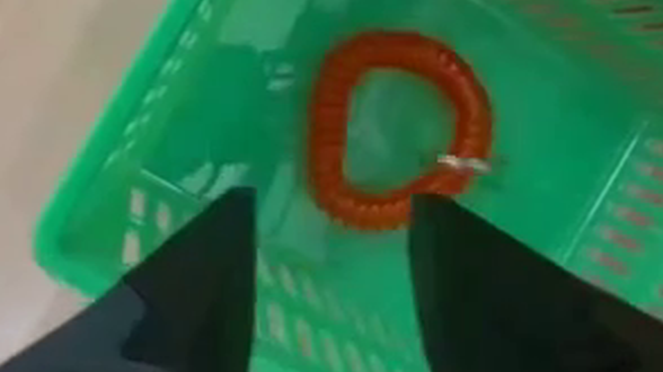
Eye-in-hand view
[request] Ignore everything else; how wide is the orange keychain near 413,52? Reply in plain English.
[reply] Width-wise, the orange keychain near 413,52 comes in at 4.9 centimetres.
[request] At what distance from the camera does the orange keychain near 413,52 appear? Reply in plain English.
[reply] Seen from the camera, the orange keychain near 413,52 lies at a depth of 18.7 centimetres.
